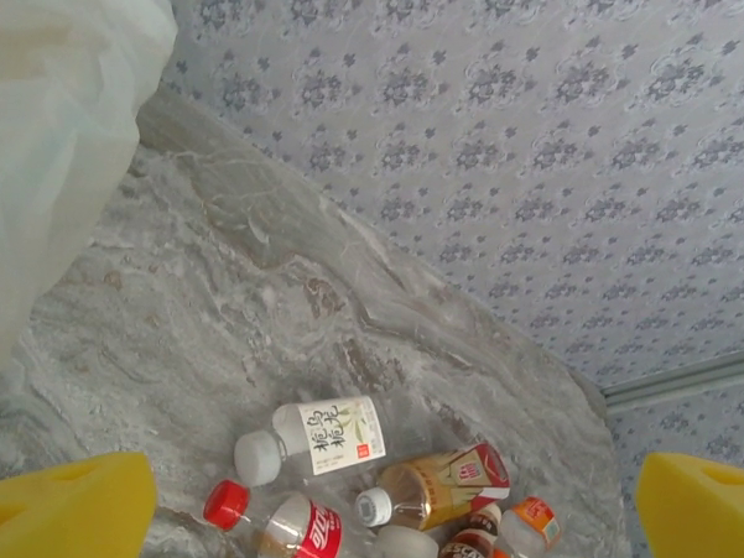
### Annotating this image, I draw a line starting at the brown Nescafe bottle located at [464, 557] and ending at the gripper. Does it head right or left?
left

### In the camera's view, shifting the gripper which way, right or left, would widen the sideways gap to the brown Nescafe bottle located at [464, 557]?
left

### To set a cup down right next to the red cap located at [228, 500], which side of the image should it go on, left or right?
left

